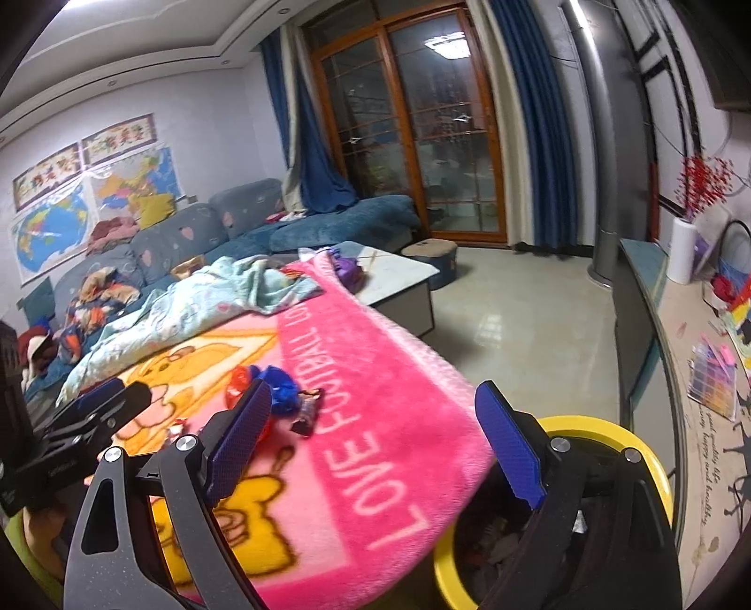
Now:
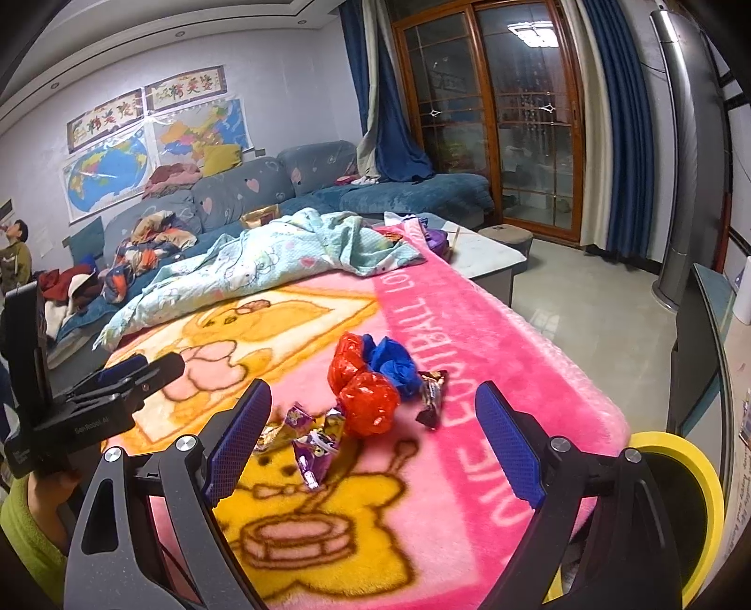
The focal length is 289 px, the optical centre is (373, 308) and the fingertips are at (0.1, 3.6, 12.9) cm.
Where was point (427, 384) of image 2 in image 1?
[303, 400]
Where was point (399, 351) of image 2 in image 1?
[281, 376]
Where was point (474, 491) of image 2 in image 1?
[338, 486]
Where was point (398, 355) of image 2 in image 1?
[280, 379]
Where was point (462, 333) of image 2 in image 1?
[343, 353]
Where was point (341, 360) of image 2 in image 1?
[229, 388]
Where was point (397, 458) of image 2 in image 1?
[278, 462]
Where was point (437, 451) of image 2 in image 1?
[309, 454]
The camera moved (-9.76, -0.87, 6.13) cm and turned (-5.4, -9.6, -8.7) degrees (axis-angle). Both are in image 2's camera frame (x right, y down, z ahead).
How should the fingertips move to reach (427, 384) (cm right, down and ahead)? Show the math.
In image 1: (303, 400)
Lens distortion: too large to triangulate
Depth by eye ≈ 28.5 cm
Right of the camera ≈ 5.6 cm
Down from the camera ≈ 7.8 cm
From the fingertips = (right, down, depth) - fingertips = (5.6, 7.8, 28.5) - (0.1, 3.6, 12.9) = (5.5, 4.2, 15.6) cm
Would the fingertips close on that exact spot? no
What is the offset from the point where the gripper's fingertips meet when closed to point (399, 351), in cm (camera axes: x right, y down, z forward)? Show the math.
In image 1: (281, 376)
Lens distortion: too large to triangulate
Depth by eye ≈ 32.2 cm
Right of the camera ≈ 3.0 cm
Down from the camera ≈ 4.9 cm
From the fingertips = (right, down, depth) - fingertips = (3.0, 4.9, 32.2) - (0.1, 3.6, 12.9) = (2.9, 1.3, 19.3) cm
Would the fingertips close on that exact spot? no
